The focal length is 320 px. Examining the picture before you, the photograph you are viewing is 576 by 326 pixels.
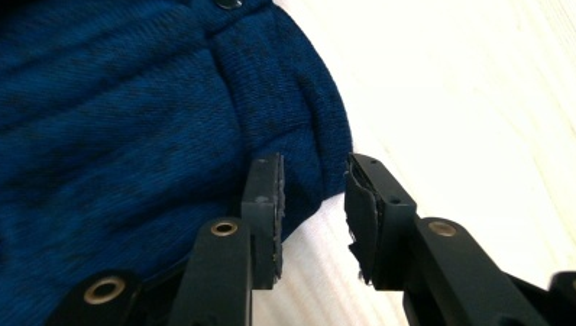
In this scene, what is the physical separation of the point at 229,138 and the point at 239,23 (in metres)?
0.047

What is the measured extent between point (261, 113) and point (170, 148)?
3.4 centimetres

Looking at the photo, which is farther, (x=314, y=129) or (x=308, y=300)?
(x=308, y=300)

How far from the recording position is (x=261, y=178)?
8.2cm

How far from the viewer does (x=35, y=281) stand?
98 millimetres

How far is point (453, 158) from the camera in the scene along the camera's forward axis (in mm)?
164

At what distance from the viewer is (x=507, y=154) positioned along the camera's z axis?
0.173m

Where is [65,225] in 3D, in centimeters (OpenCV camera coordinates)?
(-7.1, 2.0, 10.0)

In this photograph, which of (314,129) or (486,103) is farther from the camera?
(486,103)

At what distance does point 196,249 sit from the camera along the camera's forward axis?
6.2cm

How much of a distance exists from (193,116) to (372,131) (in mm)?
89

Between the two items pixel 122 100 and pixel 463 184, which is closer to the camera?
pixel 122 100

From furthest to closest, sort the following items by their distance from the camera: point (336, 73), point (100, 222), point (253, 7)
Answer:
point (336, 73)
point (253, 7)
point (100, 222)

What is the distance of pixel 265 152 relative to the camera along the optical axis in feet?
0.316

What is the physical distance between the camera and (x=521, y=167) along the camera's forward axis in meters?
0.174

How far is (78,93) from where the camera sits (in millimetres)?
101

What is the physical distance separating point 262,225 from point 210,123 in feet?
0.159

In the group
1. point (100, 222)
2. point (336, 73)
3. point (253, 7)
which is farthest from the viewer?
point (336, 73)

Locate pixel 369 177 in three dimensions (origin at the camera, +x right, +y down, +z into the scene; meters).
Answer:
(0.022, 0.004, 0.083)

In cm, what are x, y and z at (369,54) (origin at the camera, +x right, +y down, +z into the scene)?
(4.3, -5.7, 16.3)

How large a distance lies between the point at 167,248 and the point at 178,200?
2.0 cm

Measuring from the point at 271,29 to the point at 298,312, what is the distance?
11.7 centimetres

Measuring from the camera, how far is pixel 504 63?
0.183 metres
